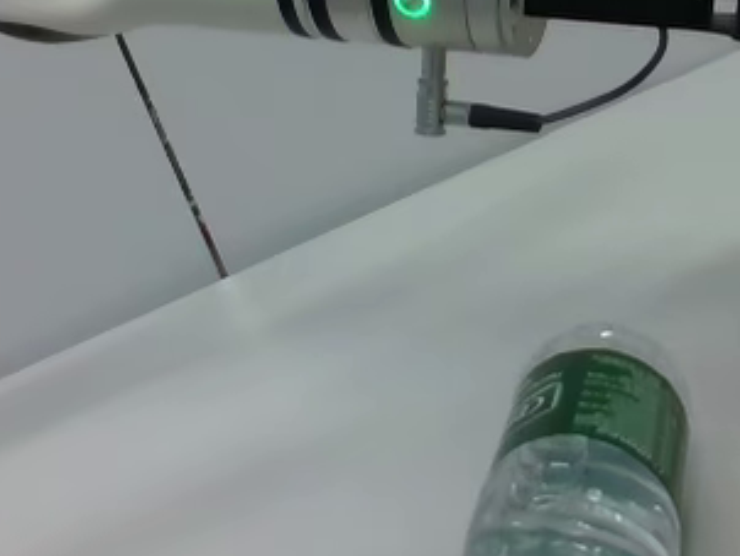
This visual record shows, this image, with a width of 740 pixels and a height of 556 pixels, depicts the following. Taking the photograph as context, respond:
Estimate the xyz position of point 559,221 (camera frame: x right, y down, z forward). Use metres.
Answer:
(0.100, -0.029, 0.776)

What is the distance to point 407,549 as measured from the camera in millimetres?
533

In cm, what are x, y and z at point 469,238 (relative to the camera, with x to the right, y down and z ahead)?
(5.4, -2.1, 80.2)

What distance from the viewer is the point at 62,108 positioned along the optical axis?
84.7cm

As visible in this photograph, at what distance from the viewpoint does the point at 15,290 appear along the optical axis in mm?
873

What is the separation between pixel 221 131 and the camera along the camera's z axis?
2.872 feet

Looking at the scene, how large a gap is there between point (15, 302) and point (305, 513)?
0.349 meters

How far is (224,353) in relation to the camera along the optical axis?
0.777 meters

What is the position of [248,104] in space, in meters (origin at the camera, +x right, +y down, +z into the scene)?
(-0.072, -0.103, 0.875)

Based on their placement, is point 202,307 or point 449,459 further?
point 202,307

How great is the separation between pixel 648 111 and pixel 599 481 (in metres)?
0.515

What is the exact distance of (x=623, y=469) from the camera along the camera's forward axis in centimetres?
42.1

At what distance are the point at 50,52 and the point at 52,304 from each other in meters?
0.149

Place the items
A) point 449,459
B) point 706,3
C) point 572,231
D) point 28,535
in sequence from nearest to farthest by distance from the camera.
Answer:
point 706,3 → point 449,459 → point 28,535 → point 572,231

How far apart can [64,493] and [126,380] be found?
0.116m

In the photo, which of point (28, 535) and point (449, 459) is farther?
point (28, 535)

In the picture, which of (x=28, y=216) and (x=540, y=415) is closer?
(x=540, y=415)

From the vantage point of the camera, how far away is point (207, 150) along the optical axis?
0.877 metres

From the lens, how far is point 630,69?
93.1 cm

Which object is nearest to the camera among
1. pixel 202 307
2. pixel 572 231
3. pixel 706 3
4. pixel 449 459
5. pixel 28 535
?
pixel 706 3

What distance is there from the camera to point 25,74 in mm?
836

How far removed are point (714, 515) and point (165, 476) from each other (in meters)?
0.272

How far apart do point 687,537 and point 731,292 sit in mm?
175
